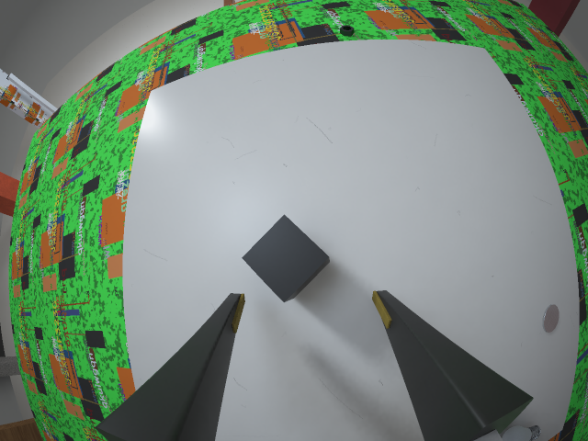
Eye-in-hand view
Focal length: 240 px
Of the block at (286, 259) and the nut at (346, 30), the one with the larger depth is the nut.
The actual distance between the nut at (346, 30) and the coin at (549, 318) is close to 31.9cm.
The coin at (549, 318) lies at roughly 10.4cm from the camera.
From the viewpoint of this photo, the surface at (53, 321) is 17.2cm away.
